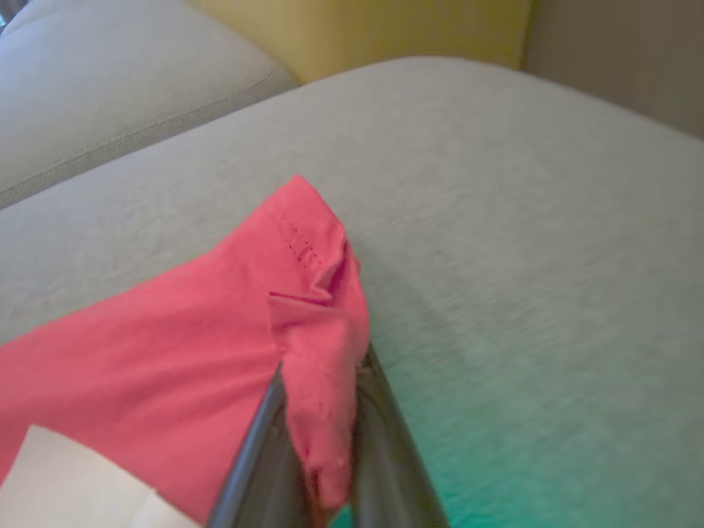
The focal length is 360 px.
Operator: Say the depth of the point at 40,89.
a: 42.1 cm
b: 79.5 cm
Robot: a
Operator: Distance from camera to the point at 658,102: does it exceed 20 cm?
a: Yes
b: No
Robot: a
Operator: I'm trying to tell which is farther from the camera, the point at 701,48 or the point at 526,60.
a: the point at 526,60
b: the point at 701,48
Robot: a
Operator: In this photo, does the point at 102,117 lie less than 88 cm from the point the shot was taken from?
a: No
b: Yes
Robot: b
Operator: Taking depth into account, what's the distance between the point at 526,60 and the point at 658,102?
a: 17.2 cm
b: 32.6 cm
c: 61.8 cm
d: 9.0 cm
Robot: a
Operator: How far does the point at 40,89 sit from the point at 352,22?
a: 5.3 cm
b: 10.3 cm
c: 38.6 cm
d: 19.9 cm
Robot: c
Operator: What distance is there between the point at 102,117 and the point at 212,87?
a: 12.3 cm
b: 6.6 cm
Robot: a
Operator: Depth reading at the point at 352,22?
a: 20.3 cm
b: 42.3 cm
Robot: b
